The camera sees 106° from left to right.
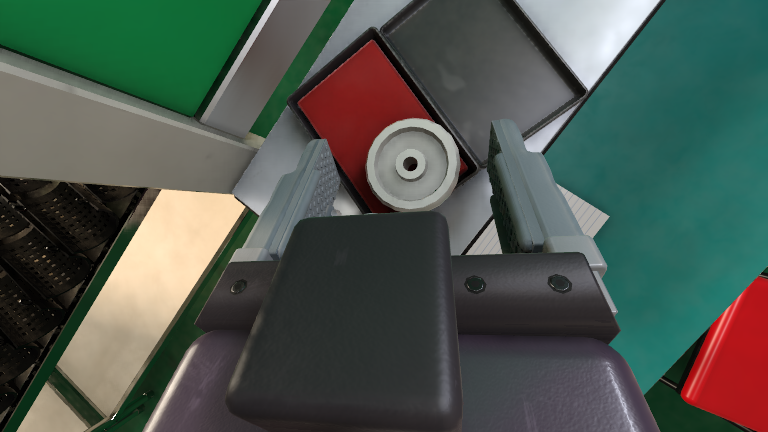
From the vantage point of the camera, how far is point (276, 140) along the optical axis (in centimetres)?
20.8

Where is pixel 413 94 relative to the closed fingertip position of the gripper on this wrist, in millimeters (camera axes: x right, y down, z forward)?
(5, -40, 22)

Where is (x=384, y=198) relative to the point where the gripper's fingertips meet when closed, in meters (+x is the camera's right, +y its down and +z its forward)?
(-0.012, 0.023, 0.004)

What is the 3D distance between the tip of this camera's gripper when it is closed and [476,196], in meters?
0.058

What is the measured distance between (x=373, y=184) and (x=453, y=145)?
4.7 centimetres

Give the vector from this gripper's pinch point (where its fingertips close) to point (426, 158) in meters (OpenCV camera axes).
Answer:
(0.010, 0.002, 0.005)

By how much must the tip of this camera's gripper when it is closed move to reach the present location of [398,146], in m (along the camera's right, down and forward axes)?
(-0.004, -0.006, 0.008)

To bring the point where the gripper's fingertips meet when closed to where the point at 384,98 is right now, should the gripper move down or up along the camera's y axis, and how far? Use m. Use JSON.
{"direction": "up", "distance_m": 0.039}

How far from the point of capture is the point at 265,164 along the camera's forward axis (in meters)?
0.210

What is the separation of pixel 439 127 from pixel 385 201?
0.048 metres

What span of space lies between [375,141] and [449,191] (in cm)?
4.8

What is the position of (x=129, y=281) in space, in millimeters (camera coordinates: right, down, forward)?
(-1112, 286, 1283)

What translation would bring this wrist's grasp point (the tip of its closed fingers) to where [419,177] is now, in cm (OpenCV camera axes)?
(0.6, 1.2, 0.2)

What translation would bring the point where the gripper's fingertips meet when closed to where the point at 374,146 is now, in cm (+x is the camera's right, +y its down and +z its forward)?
(-1.8, -0.5, 0.6)

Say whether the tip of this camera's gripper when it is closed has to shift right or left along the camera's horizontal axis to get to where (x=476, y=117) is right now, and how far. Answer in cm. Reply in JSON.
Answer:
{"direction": "right", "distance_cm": 4.4}

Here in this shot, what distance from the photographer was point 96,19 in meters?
0.110

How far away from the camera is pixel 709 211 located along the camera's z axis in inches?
16.88

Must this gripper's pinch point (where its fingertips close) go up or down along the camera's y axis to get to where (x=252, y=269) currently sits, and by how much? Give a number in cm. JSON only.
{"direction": "down", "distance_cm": 4.8}

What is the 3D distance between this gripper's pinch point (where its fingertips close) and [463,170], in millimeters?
38

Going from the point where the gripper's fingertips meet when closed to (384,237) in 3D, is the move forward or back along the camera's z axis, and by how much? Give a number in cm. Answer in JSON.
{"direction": "back", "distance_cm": 10.1}
